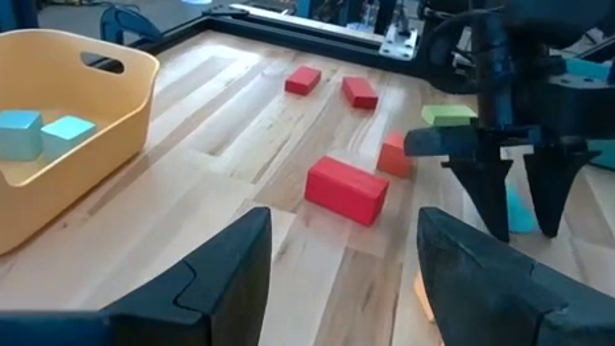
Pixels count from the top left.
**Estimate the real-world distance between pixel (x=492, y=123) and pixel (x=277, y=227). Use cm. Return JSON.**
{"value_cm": 17.7}

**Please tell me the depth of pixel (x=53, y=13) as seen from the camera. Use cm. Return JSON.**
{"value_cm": 315.3}

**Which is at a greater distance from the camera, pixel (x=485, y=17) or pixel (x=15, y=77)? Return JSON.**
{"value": "pixel (x=15, y=77)"}

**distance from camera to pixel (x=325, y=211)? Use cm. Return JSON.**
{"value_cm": 34.9}

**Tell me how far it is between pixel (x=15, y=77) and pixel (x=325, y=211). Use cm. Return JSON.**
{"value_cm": 29.5}

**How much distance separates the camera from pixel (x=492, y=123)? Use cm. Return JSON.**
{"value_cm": 31.1}

